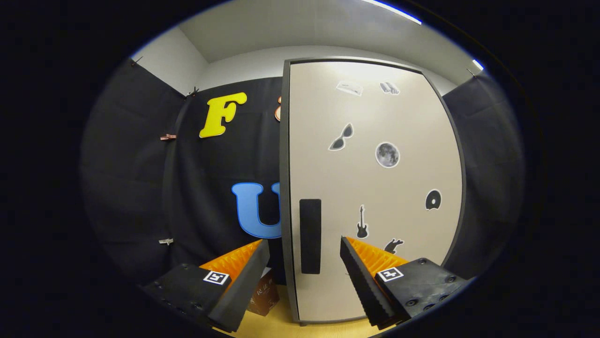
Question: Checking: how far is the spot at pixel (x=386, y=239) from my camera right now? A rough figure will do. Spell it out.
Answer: nineteen centimetres

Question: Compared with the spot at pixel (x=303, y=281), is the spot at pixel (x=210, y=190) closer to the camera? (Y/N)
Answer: N

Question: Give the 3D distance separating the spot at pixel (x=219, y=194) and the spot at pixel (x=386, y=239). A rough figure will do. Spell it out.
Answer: seventy centimetres

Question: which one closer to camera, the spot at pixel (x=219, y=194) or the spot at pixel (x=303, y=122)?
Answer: the spot at pixel (x=303, y=122)

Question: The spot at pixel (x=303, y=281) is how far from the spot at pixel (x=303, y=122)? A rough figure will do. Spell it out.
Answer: thirty centimetres

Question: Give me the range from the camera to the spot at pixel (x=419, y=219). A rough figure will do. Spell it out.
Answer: nineteen centimetres

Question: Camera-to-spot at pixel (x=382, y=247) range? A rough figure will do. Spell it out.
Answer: nineteen centimetres

